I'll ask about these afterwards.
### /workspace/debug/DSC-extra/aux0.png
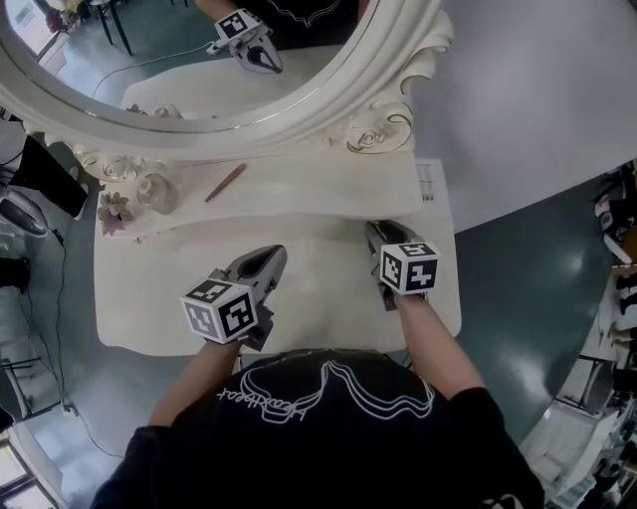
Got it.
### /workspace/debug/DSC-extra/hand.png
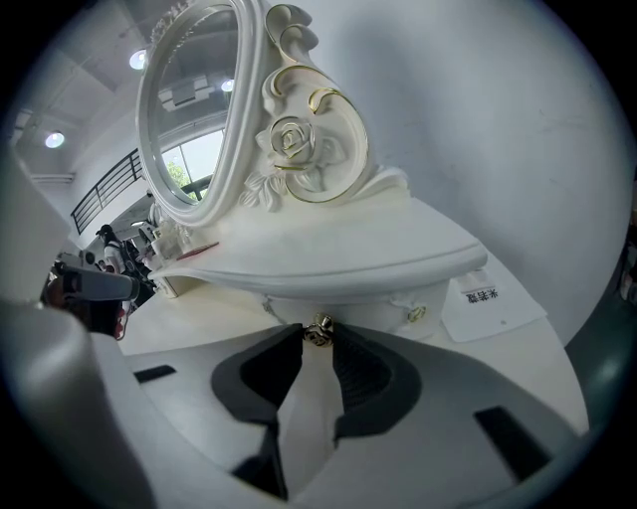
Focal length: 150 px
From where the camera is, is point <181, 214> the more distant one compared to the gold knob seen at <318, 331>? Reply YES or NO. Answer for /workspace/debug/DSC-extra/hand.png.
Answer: YES.
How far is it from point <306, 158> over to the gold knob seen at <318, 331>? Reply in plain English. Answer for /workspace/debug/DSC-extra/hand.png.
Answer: Best guess: 0.172 m.
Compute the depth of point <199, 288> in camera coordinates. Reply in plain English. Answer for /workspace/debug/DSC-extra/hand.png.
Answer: Around 0.328 m.
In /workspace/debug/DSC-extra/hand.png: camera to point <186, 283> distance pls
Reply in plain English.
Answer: It's 0.343 m away.
